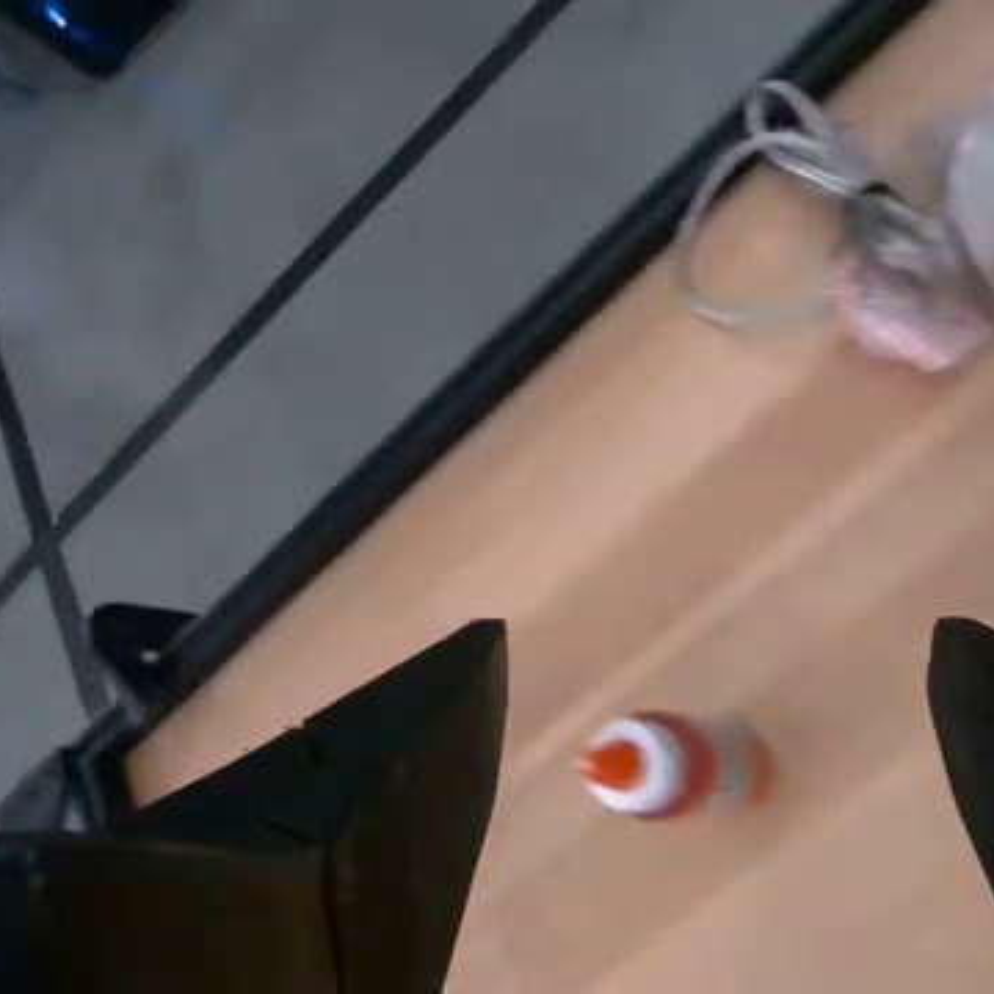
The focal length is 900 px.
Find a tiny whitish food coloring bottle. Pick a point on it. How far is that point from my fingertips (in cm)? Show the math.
Where the fingertips would meet: at (692, 663), depth ≈ 11.0 cm
Tiny whitish food coloring bottle: at (666, 763), depth ≈ 25.8 cm
Ahead = object depth - fingertip depth = 25.8 - 11.0 = 14.8 cm
Right of the fingertips ≈ 0.6 cm
Down from the fingertips ≈ 5.5 cm
Straight-line distance = sqrt(ahead^2 + right^2 + down^2) = sqrt(14.8^2 + 0.6^2 + 5.5^2) = 15.8 cm
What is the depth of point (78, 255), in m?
2.01
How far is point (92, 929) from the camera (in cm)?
3.5
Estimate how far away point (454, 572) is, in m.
0.42
